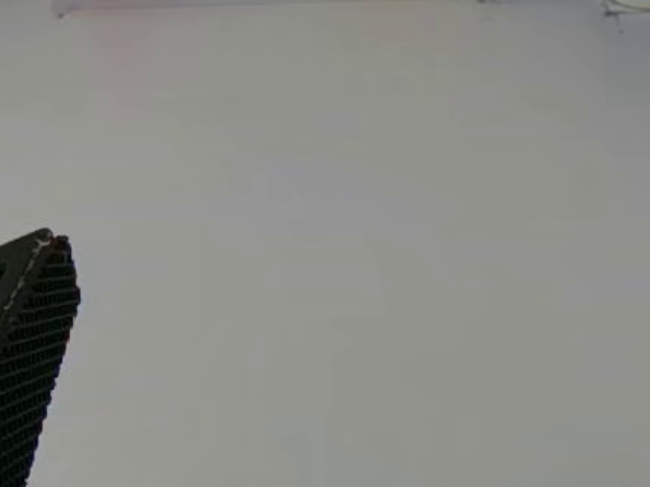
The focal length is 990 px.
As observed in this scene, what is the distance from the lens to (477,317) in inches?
12.87

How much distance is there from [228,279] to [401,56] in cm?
18.7

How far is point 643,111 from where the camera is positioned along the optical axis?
1.415 ft

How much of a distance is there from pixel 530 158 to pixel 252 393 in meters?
0.17

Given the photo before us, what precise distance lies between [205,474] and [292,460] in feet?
0.08

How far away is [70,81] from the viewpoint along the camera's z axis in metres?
0.49

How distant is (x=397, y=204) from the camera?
1.260 feet

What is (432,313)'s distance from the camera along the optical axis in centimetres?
33.0

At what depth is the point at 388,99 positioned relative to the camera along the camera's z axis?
0.45 metres

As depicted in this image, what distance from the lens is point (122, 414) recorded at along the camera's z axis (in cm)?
30.0

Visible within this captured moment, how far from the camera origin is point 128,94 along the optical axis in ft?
1.54

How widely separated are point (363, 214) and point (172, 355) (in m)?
0.10

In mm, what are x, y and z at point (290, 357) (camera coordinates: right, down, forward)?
(-11, 37, 317)

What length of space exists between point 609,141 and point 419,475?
7.88 inches

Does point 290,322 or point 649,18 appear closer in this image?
point 290,322

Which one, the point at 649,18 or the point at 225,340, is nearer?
the point at 225,340

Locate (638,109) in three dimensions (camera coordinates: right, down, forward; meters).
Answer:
(0.139, -0.059, 0.434)

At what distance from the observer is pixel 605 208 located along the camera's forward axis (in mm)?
374

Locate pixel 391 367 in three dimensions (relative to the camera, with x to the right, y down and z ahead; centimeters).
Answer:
(2.1, 3.9, 30.9)

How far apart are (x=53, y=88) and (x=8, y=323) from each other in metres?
0.40
